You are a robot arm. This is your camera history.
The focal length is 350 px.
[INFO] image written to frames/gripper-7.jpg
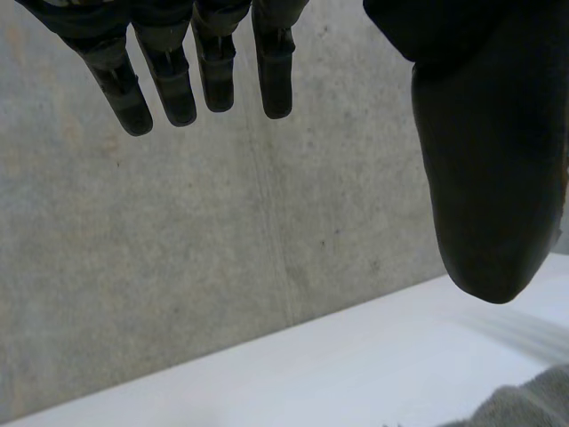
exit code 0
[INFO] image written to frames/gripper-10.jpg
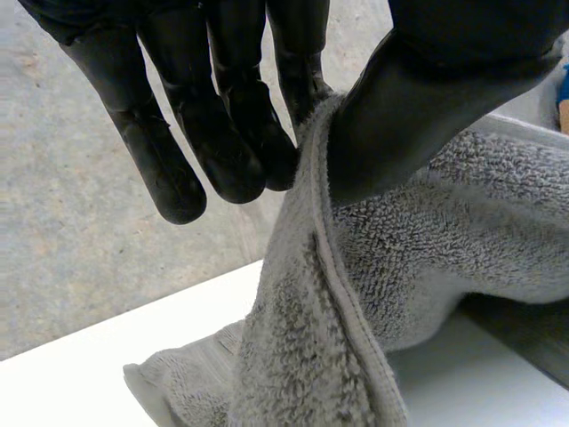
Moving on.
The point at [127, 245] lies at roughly 575 mm from the camera.
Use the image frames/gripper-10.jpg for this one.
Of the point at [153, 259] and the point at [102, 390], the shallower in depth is the point at [102, 390].
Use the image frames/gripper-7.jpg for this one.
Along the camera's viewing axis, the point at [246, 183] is 659 mm out.
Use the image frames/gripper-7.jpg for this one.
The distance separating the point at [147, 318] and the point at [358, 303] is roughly 424 mm.
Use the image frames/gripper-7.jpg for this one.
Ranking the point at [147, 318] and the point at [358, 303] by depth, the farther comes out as the point at [358, 303].
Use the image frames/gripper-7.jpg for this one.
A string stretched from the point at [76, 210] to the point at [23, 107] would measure 176 mm.
